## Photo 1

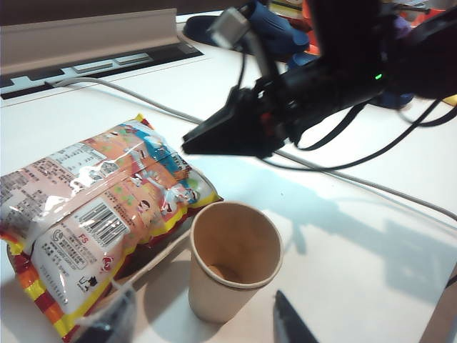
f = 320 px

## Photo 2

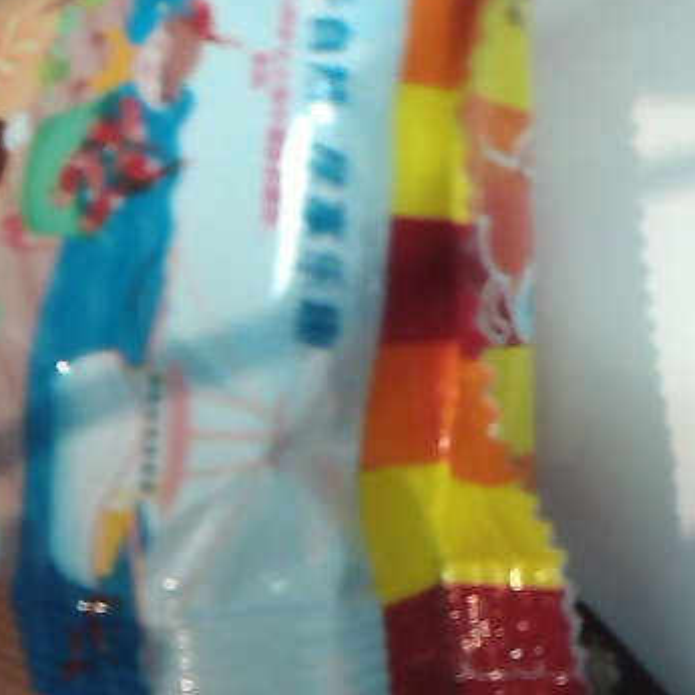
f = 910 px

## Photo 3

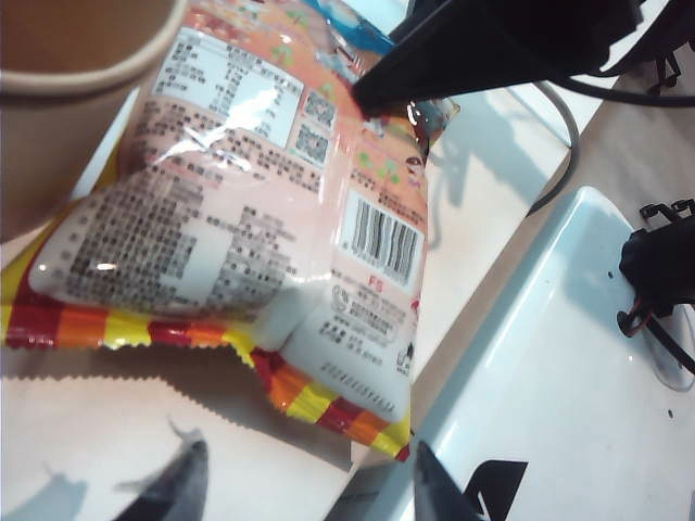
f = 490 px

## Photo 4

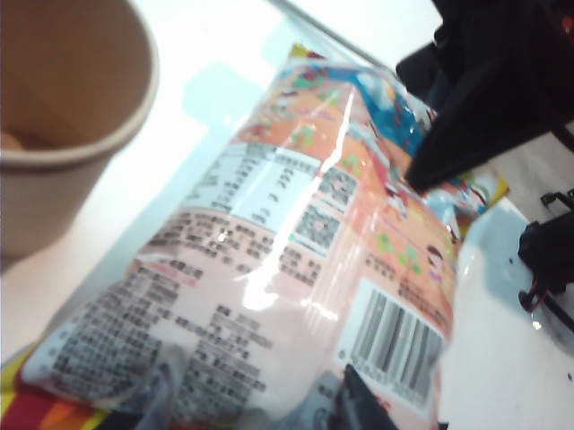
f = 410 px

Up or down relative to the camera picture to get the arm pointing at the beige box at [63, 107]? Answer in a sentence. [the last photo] That's a move up.
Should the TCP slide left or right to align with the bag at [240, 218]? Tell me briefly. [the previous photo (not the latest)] Easy: left.
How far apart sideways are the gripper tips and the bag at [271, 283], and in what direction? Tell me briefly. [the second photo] Should be 0.005 m to the right.
